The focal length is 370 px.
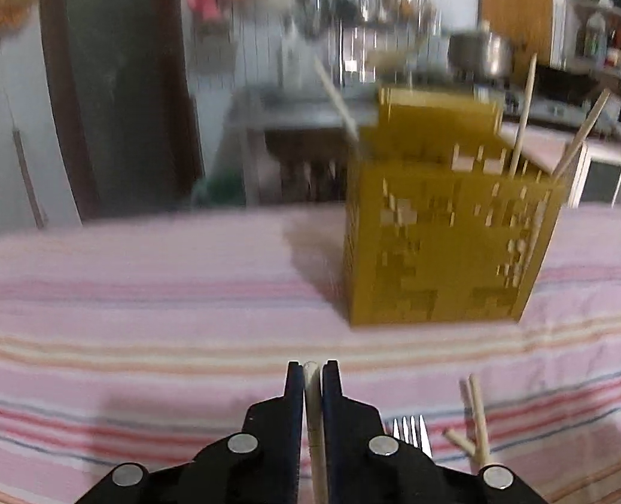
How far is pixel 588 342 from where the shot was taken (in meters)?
0.245

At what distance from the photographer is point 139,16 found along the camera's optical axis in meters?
1.131

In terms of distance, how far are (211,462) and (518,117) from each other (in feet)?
4.138

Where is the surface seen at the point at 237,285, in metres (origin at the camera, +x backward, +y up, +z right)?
(-0.315, -0.028, -0.063)

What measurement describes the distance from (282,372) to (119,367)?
0.121 meters

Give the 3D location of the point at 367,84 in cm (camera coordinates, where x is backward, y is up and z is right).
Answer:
(-133.9, 66.2, 22.2)

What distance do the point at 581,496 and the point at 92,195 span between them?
186.8 centimetres

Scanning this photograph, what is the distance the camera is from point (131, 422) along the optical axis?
0.651ft

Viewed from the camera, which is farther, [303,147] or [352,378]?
[303,147]

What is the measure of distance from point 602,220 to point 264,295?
1.626 feet

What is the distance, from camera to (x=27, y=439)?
0.565 ft

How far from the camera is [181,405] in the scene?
21.3 centimetres

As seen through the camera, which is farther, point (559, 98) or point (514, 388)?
point (559, 98)

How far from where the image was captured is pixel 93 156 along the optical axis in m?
1.422

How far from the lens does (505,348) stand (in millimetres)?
250

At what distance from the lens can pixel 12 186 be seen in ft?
4.091

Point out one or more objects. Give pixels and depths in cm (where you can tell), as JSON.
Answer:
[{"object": "fork", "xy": [409, 431]}, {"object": "yellow slotted holder", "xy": [444, 243], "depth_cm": 23.8}, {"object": "striped desk", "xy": [103, 333], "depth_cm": 26.2}]

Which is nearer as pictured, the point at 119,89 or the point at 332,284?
the point at 332,284
